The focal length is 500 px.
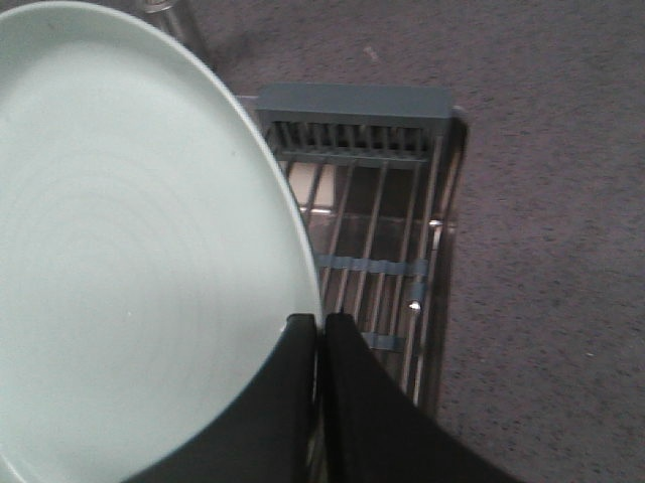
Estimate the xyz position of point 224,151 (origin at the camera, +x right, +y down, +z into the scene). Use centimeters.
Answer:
(-3.1, -2.4, 15.9)

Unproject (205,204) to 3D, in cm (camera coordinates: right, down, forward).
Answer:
(-3.8, -0.7, 16.1)

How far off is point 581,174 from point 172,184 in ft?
1.155

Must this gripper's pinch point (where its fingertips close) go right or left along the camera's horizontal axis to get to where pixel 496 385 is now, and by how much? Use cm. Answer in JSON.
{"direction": "right", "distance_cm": 11.5}

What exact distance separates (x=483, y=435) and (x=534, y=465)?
3.3cm

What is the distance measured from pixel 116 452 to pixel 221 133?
112mm

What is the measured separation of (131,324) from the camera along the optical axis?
0.170 metres

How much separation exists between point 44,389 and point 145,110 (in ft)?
0.344

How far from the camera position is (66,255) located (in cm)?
17.6

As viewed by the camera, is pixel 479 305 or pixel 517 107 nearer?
pixel 479 305

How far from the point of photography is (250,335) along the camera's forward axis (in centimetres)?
15.7

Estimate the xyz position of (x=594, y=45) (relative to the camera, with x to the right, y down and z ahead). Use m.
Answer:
(0.253, -0.169, 0.469)

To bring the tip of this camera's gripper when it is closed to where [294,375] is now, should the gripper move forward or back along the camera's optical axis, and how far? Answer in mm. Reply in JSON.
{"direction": "back", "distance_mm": 34}

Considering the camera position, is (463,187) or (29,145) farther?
(463,187)

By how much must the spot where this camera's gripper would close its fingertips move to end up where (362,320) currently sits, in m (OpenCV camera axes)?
(0.036, 0.056, 0.337)

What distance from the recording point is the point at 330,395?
94 millimetres

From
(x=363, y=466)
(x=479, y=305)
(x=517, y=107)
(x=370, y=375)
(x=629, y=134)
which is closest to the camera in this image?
(x=363, y=466)

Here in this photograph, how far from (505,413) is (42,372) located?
27.0 cm

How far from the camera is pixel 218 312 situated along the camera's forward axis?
0.161 m

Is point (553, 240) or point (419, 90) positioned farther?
point (419, 90)

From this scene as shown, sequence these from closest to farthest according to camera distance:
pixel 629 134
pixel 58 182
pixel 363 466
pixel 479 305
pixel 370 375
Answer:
1. pixel 363 466
2. pixel 370 375
3. pixel 58 182
4. pixel 479 305
5. pixel 629 134

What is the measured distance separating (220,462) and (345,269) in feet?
1.373

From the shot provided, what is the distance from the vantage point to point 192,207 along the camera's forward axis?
0.531 feet

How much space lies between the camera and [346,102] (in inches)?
19.02

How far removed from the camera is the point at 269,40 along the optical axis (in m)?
0.553

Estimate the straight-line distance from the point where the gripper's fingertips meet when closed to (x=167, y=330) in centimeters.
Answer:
6.9

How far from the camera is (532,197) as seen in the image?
40.1 centimetres
